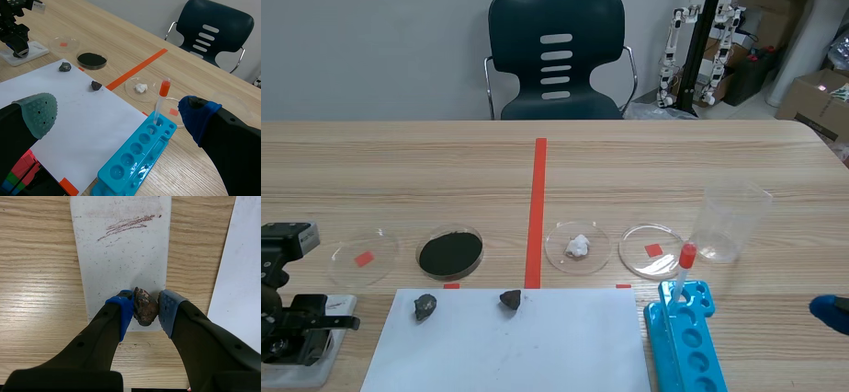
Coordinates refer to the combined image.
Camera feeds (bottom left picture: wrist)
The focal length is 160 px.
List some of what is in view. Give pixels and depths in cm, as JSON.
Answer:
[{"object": "streak plate", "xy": [122, 261], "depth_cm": 10.8}, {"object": "mineral", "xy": [144, 306], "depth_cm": 13.3}]

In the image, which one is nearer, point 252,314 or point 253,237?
point 253,237

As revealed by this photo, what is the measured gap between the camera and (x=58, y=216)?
4.21 inches

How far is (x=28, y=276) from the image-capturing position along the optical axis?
0.126 metres

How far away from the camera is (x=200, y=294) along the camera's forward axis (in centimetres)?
13.1

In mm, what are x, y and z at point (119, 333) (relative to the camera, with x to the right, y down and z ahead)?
(-9, 28, 122)

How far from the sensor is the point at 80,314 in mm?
141

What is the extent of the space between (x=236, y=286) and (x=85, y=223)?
0.121 metres

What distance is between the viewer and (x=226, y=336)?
0.266 feet

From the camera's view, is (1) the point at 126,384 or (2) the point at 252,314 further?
(1) the point at 126,384

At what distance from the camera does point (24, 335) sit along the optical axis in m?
0.153

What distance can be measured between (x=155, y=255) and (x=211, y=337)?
5.9 cm

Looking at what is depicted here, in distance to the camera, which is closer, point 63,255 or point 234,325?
point 63,255

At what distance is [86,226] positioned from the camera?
0.322ft

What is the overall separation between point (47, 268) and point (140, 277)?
0.072 meters

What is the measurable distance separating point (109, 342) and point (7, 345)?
4.98 inches

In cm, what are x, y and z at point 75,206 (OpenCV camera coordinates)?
(-3.3, -5.3, 9.3)

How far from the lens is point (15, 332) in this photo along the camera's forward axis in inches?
5.96
